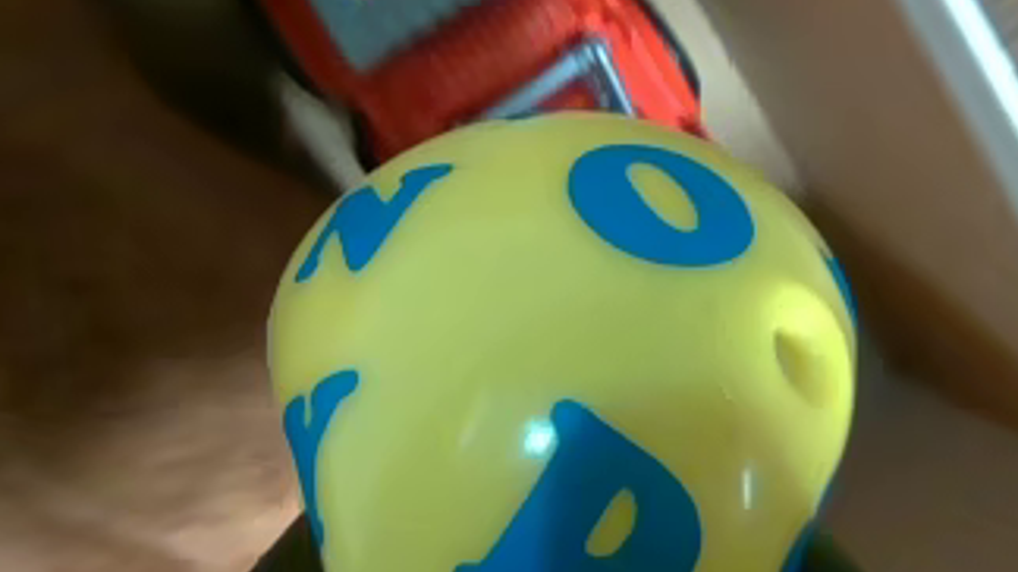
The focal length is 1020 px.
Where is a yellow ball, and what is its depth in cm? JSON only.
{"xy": [563, 309], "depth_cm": 7.0}
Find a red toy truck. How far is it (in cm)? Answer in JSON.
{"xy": [450, 11], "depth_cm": 14.9}
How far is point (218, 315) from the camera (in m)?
0.15
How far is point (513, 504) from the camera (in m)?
0.07
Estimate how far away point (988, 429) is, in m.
0.19
